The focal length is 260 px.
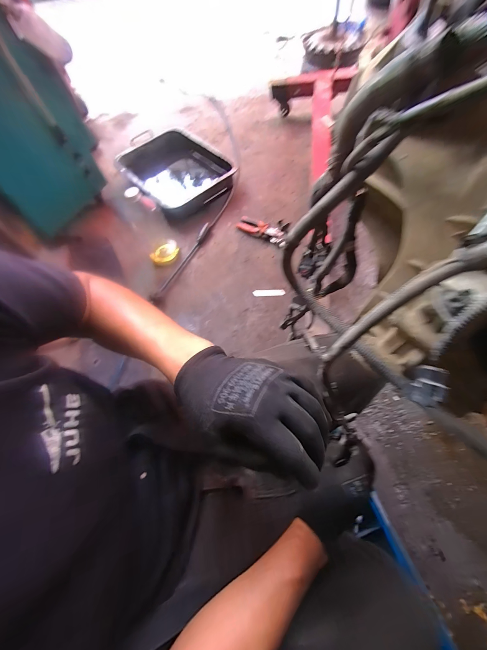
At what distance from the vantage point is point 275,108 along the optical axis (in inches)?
54.27

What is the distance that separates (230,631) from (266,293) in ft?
2.528

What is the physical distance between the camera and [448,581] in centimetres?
53.1

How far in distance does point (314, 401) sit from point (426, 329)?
0.402 feet

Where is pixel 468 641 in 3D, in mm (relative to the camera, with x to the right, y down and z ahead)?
(458, 639, 493)

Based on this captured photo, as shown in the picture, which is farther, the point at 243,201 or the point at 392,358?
the point at 243,201

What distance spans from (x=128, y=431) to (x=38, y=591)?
0.167m

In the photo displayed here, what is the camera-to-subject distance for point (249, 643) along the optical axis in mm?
263

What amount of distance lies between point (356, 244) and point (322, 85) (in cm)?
138.5

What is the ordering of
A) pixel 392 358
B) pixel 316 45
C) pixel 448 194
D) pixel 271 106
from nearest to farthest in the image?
pixel 448 194
pixel 392 358
pixel 271 106
pixel 316 45

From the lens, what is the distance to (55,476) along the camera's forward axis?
0.673 feet

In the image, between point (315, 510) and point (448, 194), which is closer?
point (448, 194)

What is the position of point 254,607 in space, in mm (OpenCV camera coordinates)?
(13, 311, 284)

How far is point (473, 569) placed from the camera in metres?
0.531

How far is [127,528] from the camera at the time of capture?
0.274m

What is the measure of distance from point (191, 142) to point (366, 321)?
1340 millimetres

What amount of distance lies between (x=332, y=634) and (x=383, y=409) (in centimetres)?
48.6

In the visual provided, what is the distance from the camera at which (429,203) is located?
8.94 inches

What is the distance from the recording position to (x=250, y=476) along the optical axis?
376 mm

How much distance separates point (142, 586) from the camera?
28.3 cm

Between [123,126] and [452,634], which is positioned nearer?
[452,634]

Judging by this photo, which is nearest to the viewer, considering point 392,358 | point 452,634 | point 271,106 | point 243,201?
point 392,358

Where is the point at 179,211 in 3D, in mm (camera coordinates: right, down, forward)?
(-259, -469, 1075)
